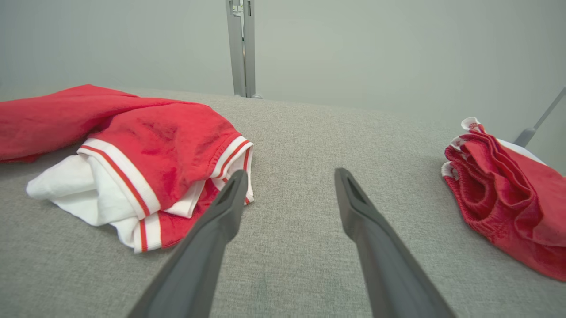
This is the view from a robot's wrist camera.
Quick one: pixel x=411, y=159 or pixel x=55, y=27, which is farther out from the camera? Reply in plain English.
Pixel x=55, y=27, I'd say.
Range to pixel x=384, y=273? Reply in plain English.
Estimated at 6 cm.
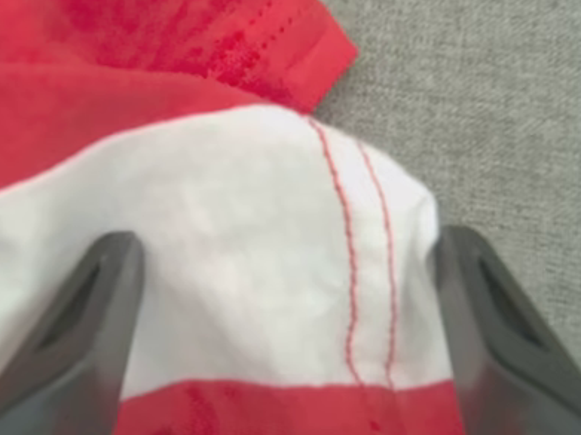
Quick one: pixel x=312, y=86 or pixel x=15, y=395, which is farther out from the camera? Reply in plain English.
Pixel x=312, y=86, I'd say.
Range to pixel x=407, y=107? Reply in plain English.
Estimated at 14 cm.
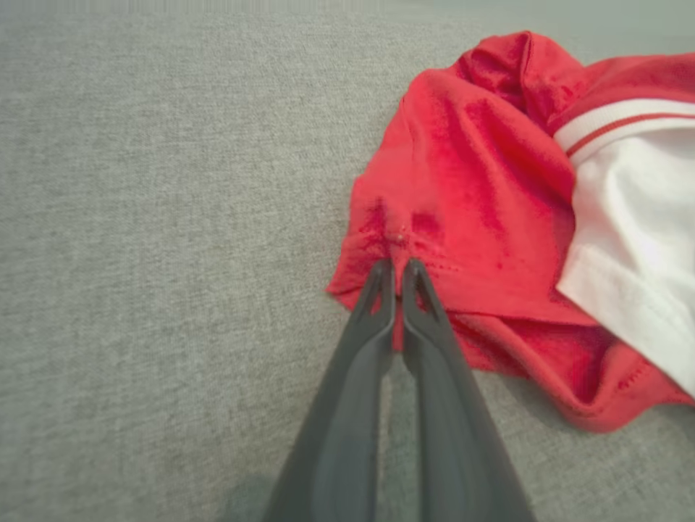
Quick one: pixel x=622, y=101 or pixel x=602, y=385, which is farther out from the camera? Reply in plain English.
Pixel x=622, y=101, I'd say.
Range to pixel x=150, y=278? Reply in plain English.
Estimated at 11 cm.
